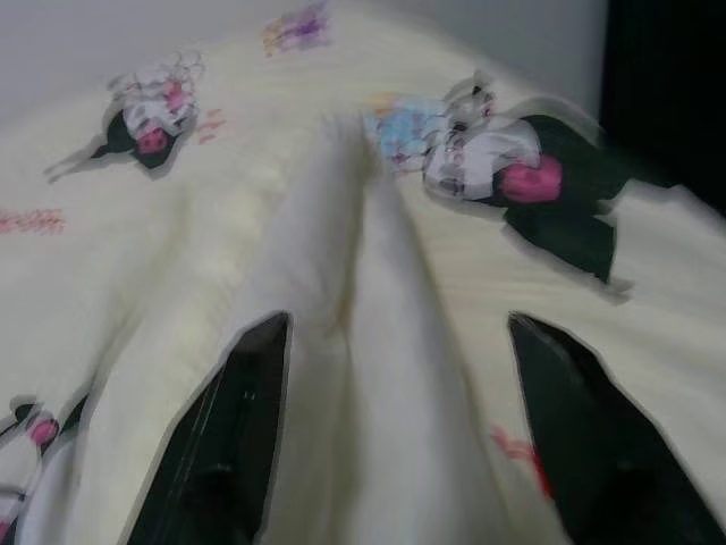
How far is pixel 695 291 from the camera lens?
21.8 cm

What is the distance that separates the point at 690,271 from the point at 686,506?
204 millimetres

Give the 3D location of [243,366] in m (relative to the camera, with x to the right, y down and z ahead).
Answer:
(-0.022, 0.018, 0.085)

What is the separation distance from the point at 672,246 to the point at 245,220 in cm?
21.6

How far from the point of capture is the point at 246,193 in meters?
0.20

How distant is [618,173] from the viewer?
10.80 inches

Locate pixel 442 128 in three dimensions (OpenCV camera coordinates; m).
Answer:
(0.064, -0.108, 0.355)

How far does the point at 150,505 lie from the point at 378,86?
1.447ft

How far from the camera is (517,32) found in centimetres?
85.4

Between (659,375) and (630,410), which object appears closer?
(630,410)

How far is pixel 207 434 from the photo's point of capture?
7.2 centimetres

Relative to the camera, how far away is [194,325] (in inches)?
5.92

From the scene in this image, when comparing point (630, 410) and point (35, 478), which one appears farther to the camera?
point (35, 478)

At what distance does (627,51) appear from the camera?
844mm

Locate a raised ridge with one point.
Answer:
(339,260)

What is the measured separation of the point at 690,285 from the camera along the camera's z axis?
22.0 centimetres

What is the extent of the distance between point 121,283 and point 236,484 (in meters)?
0.24

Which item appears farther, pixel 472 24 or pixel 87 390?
pixel 472 24
